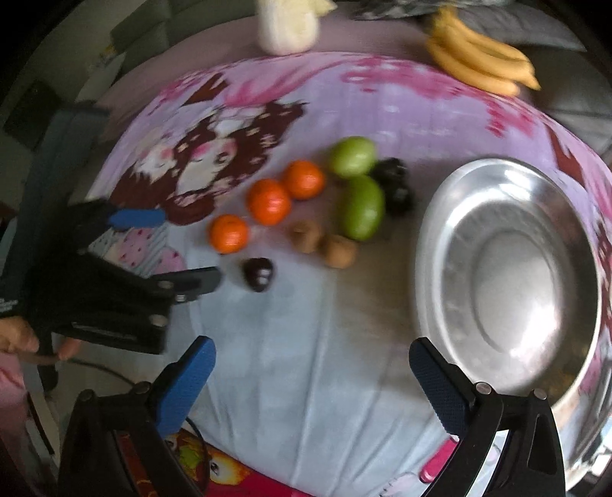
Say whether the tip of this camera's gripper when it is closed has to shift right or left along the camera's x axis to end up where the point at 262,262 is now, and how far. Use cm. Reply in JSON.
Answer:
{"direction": "left", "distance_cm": 3.8}

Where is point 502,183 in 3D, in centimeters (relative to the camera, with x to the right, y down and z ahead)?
(18.3, -8.0, 15.7)

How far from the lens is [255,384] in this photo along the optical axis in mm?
174

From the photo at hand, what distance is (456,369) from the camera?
0.235ft

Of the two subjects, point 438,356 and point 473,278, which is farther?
point 473,278

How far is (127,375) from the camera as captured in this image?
7.95 inches

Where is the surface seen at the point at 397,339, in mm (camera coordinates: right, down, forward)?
(65, 53, 161)

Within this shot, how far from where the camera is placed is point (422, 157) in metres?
0.193

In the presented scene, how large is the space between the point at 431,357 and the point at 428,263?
0.295ft

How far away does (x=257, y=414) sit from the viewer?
0.167 metres

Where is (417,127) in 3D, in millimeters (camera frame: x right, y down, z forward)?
(115, -150, 202)

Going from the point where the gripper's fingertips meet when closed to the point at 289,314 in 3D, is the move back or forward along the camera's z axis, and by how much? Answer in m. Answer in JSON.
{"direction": "forward", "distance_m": 0.054}

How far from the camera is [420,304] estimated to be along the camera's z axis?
0.138 m

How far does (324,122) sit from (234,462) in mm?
360

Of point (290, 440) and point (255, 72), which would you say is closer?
point (290, 440)

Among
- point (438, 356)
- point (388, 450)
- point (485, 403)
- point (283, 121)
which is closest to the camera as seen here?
point (485, 403)

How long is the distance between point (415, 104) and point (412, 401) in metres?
0.306

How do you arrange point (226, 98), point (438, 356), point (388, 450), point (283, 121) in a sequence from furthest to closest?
1. point (226, 98)
2. point (283, 121)
3. point (388, 450)
4. point (438, 356)

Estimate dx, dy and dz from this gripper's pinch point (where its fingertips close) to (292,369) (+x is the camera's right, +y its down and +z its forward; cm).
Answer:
(-1.5, 4.3, 4.2)

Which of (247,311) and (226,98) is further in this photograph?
(226,98)

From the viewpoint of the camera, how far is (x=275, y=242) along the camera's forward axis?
0.201 m

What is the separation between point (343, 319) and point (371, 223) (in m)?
0.074

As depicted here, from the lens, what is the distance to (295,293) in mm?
186

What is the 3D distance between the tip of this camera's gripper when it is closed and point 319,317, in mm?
49

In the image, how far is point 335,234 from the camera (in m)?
0.175

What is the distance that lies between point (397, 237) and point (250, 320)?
0.138m

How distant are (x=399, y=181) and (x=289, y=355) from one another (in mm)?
167
